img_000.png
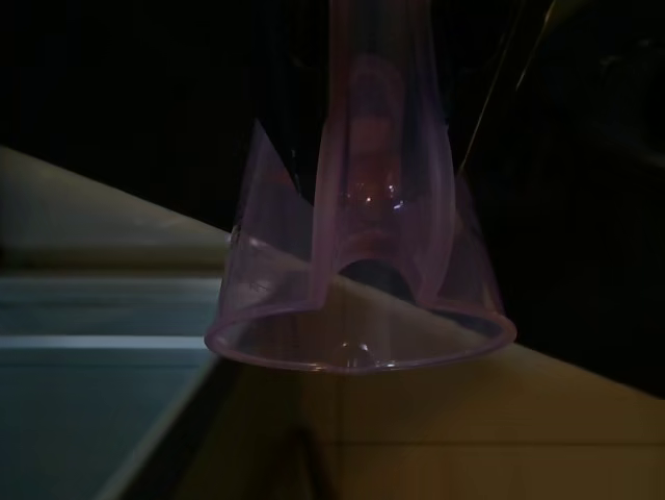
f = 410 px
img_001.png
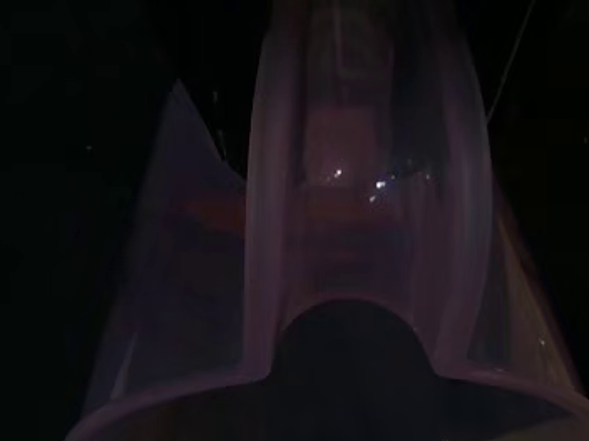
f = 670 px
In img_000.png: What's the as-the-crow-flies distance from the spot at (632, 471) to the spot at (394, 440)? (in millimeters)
~469 millimetres
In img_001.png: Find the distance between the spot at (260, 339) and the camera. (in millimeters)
~75 millimetres
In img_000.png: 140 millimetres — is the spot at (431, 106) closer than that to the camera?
yep
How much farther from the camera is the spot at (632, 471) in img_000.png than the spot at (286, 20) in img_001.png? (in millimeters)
731 millimetres
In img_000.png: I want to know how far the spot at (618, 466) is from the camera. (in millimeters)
~803 millimetres
